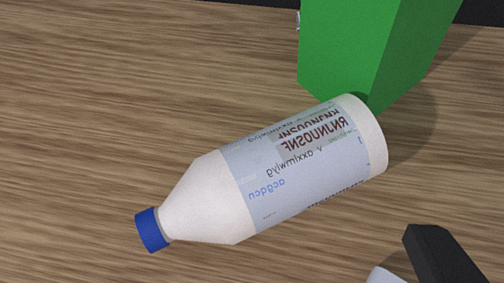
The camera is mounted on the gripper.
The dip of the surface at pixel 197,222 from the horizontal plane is 49°.
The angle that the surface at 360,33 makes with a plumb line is 0°.
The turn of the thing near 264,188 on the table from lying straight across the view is 25°.
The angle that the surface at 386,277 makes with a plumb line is 87°.
